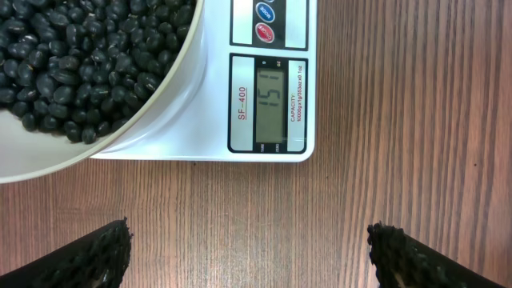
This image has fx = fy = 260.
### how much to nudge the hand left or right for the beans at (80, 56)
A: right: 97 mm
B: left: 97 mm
B

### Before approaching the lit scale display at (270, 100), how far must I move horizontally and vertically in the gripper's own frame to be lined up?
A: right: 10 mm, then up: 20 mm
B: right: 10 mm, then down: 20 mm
A

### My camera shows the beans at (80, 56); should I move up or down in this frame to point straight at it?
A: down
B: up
B

